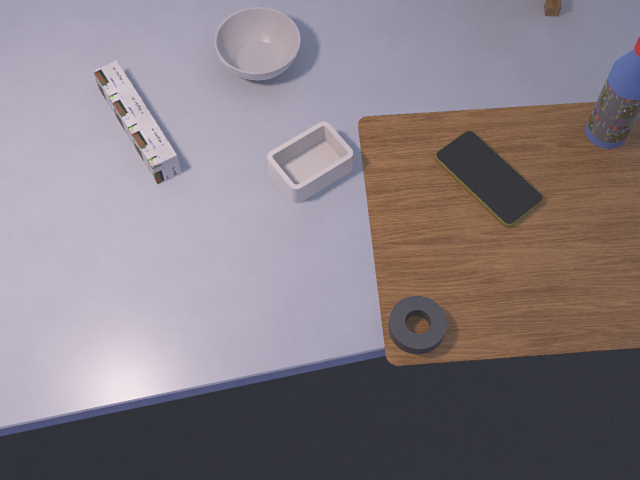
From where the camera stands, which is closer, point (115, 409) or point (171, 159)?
point (115, 409)

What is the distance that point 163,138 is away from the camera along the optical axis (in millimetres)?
1193

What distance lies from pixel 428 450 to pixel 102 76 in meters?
1.163

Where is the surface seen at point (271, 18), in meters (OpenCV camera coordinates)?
(-0.071, -0.324, 1.307)

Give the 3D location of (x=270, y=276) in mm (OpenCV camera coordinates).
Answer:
(-63, 47, 1146)

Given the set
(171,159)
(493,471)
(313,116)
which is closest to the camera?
(171,159)

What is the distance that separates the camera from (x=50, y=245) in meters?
1.166

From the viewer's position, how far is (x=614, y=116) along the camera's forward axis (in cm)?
117.7

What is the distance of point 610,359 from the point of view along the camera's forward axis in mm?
2100

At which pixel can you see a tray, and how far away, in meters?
(310, 162), 1.225 meters

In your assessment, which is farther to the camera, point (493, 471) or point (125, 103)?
point (493, 471)

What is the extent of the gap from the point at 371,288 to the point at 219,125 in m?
0.326

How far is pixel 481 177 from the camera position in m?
1.207

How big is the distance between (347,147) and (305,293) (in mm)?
209

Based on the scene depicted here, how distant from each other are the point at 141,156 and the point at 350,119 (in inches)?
11.62

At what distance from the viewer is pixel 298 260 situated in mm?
1157

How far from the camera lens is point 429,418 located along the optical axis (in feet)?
6.664

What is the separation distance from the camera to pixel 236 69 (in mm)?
1245
